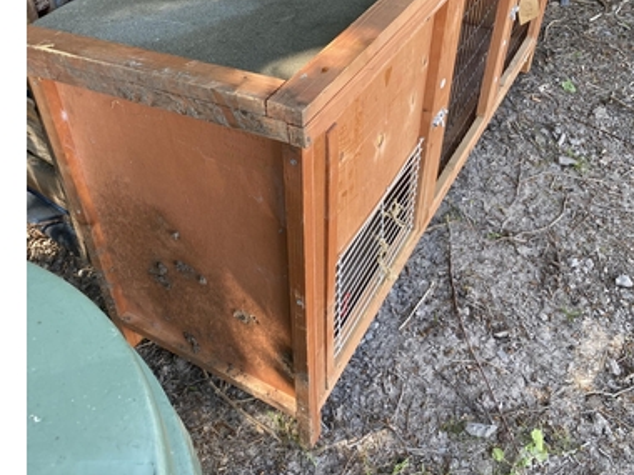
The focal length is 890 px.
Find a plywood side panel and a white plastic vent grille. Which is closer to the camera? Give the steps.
Plywood side panel: at (189, 232), depth ≈ 134.4 cm
White plastic vent grille: at (374, 249), depth ≈ 156.8 cm
Compare the depths: 134.4 < 156.8
Closer: plywood side panel
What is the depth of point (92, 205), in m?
1.42
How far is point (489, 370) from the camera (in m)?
1.73
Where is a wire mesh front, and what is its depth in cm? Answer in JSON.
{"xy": [474, 47], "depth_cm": 186.5}
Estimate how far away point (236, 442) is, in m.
1.60
